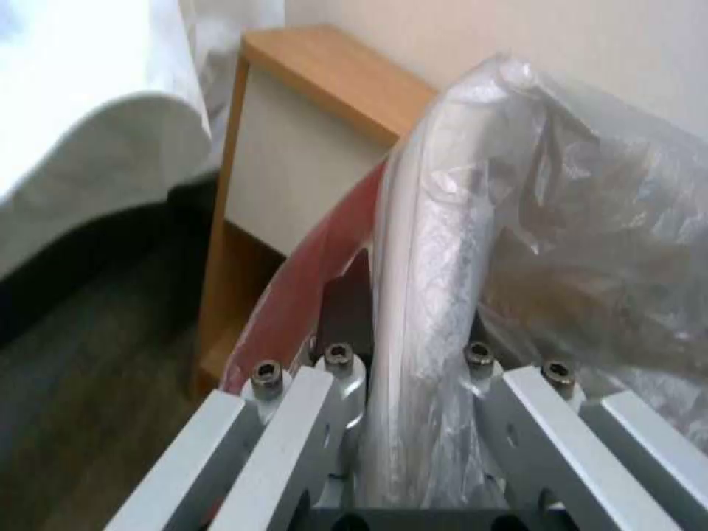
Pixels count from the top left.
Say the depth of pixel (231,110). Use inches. 15.4 in.
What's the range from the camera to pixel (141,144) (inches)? 10.1 in.
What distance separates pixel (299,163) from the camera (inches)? 15.5 in.
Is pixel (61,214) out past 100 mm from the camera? Yes.
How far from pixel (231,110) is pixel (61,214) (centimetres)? 18.3 cm.
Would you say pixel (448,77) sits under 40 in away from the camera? Yes.
